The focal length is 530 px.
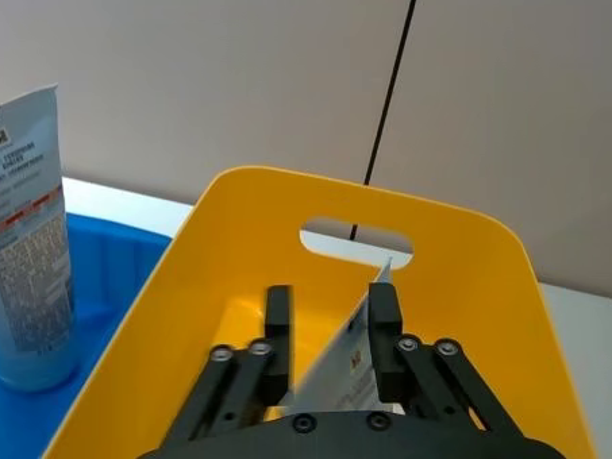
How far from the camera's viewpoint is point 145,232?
35.2cm

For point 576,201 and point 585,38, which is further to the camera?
point 576,201

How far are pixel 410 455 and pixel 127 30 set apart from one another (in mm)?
399

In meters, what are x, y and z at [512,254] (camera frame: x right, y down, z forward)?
(0.117, 0.014, 0.300)

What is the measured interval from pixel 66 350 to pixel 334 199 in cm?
18.3

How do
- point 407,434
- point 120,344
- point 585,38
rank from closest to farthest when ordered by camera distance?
1. point 407,434
2. point 120,344
3. point 585,38

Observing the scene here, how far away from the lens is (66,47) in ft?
1.419

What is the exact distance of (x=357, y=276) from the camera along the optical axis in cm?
35.5

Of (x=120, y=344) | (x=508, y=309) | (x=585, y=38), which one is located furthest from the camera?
(x=585, y=38)

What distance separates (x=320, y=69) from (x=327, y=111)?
1.39 inches

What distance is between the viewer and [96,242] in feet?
1.154

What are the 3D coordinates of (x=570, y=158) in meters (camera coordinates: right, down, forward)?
(0.204, -0.055, 0.407)

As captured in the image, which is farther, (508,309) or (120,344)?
(508,309)

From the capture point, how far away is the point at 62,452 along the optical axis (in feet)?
0.581

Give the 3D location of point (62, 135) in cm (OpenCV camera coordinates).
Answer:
(-22.8, -8.8, 49.9)

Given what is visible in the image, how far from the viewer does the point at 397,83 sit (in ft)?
1.322

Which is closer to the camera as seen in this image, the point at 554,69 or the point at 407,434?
the point at 407,434

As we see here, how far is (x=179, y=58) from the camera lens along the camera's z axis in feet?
1.382

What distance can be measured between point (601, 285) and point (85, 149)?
1.631ft

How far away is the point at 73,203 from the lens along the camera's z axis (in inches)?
19.32

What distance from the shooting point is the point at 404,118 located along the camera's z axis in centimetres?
41.8

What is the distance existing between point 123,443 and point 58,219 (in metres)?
0.123

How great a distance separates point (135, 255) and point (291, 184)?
12.0 cm
